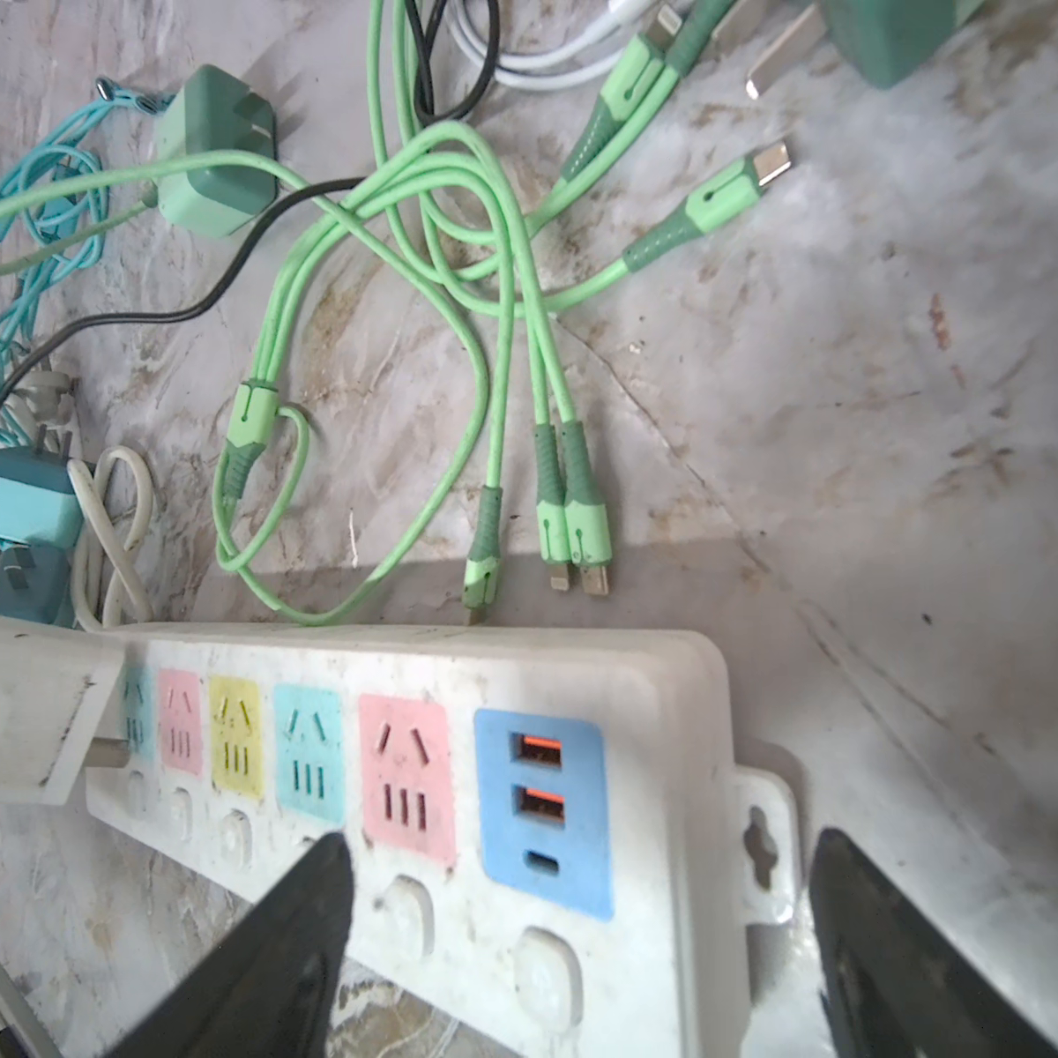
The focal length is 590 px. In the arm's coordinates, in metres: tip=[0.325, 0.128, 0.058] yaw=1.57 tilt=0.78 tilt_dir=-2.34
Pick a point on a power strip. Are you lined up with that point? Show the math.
Power strip: pixel (527, 780)
Going straight down, the gripper lands at: (624, 836)
Offset right in the image ≈ -0.023 m
Offset up in the image ≈ 0.004 m
Image right, in the arm's axes = (cos(yaw), sin(yaw)) = (cos(1.57), sin(1.57)) = (0.001, 1.000)
Image up, in the arm's axes = (-sin(yaw), cos(yaw)) = (-1.000, 0.001)
Move = offset right × image right + offset up × image up = -0.023 × (0.001, 1.000) + 0.004 × (-1.000, 0.001) = (-0.004, -0.023) m
New position = tip + move = (0.325, 0.128) + (-0.004, -0.023) = (0.321, 0.105) m
Distance to move = √((-0.004)² + (-0.023)²) = 0.023 m
Lined up (within 0.02 m)? 0.023 ≥ 0.02, so no
